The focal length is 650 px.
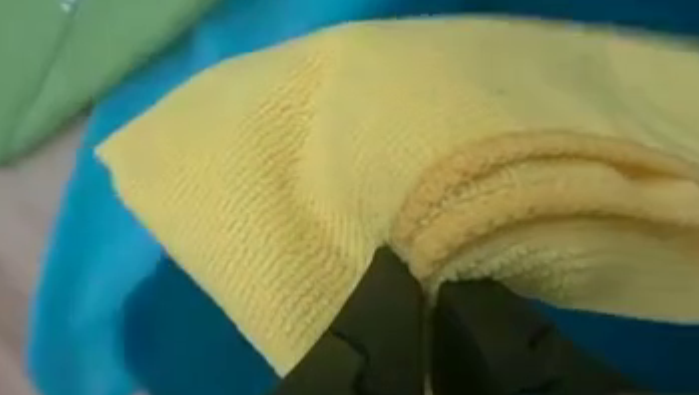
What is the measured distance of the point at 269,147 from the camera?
0.12m

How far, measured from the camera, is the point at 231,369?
0.26 m

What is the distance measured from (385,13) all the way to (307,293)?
18.1 cm

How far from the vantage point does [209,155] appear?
129 mm

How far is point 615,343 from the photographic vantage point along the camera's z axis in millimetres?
245

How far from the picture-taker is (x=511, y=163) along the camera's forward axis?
0.10m

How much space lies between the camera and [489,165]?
0.322 feet

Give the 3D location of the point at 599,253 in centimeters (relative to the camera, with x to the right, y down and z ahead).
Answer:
(4.0, 0.9, 10.6)

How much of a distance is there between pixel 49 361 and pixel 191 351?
11.3 cm

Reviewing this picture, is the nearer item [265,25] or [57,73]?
[265,25]

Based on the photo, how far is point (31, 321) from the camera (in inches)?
13.04

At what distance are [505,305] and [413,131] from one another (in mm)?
36

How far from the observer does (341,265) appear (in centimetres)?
11.2

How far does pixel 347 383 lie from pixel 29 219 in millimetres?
327

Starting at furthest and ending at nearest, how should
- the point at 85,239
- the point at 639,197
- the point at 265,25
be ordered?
the point at 85,239
the point at 265,25
the point at 639,197

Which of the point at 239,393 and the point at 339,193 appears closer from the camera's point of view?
the point at 339,193

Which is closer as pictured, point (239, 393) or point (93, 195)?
point (239, 393)

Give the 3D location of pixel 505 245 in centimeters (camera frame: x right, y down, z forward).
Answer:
(2.3, 0.7, 9.6)

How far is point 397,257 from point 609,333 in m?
0.18

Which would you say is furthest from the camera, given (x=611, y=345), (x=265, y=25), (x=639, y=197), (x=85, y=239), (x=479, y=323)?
(x=85, y=239)

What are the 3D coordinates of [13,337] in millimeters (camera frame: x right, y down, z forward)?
(-177, 73, 345)

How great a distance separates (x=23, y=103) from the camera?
33.8cm

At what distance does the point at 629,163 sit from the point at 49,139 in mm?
312
